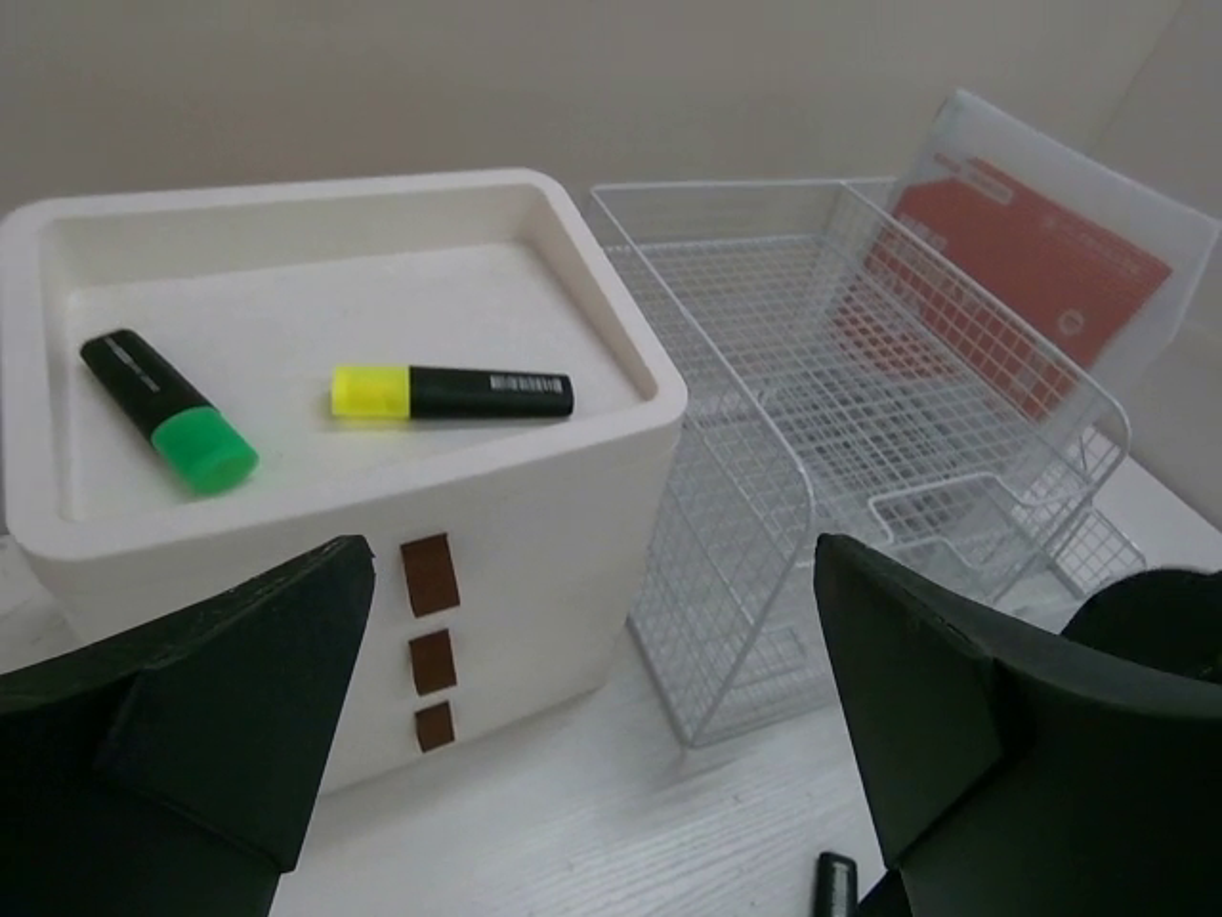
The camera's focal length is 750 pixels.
1. Which one is more distant from the lens: the box located at (x=273, y=285) or the green cap? Tell me briefly.
The box, I'd say.
2. Roughly how long would you say the green cap is? Round it. Tell me briefly.
Somewhere around 4 cm.
3. Looking at this photo, what's the depth of the green highlighter? Round it. Tell me briefly.
The green highlighter sits about 29 cm away.
